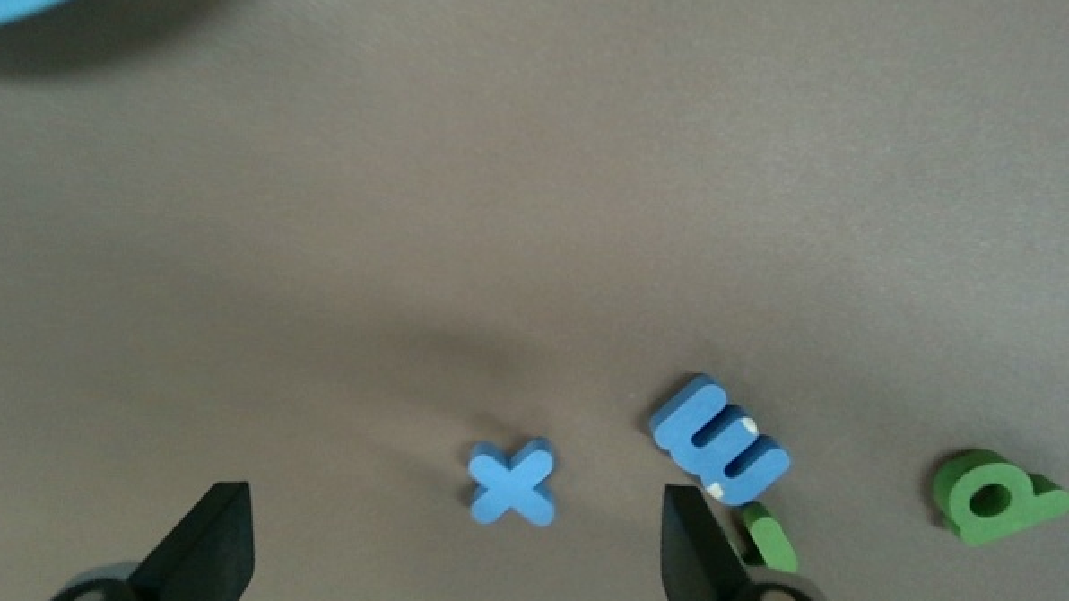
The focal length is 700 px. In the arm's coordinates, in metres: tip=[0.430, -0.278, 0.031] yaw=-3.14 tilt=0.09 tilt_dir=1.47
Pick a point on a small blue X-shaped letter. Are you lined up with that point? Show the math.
Small blue X-shaped letter: pixel (508, 483)
Where the gripper would land: (466, 450)
Offset right in the picture ≈ 0.012 m
Offset up in the picture ≈ -0.009 m
Picture right, in the arm's axes = (cos(yaw), sin(yaw)) = (cos(-3.14), sin(-3.14)) = (-1.000, -0.002)
Picture up, in the arm's axes = (-sin(yaw), cos(yaw)) = (0.002, -1.000)
Move = offset right × picture right + offset up × picture up = 0.012 × (-1.000, -0.002) + (-0.009) × (0.002, -1.000) = (-0.012, 0.009) m
Target = tip + move = (0.430, -0.278) + (-0.012, 0.009) = (0.418, -0.269) m
Distance to move = √((-0.012)² + 0.009²) = 0.015 m
Lined up (within 0.02 m)? 0.015 < 0.02, so yes
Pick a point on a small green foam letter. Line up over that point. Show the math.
Small green foam letter: pixel (990, 501)
Where the gripper would land: (466, 450)
Offset right in the picture ≈ 0.154 m
Offset up in the picture ≈ -0.018 m
Picture right, in the arm's axes = (cos(yaw), sin(yaw)) = (cos(-3.14), sin(-3.14)) = (-1.000, -0.002)
Picture up, in the arm's axes = (-sin(yaw), cos(yaw)) = (0.002, -1.000)
Move = offset right × picture right + offset up × picture up = 0.154 × (-1.000, -0.002) + (-0.018) × (0.002, -1.000) = (-0.154, 0.018) m
Target = tip + move = (0.430, -0.278) + (-0.154, 0.018) = (0.276, -0.260) m
Distance to move = √((-0.154)² + 0.018²) = 0.155 m
Already lined up (within 0.02 m)? 0.155 ≥ 0.02, so no
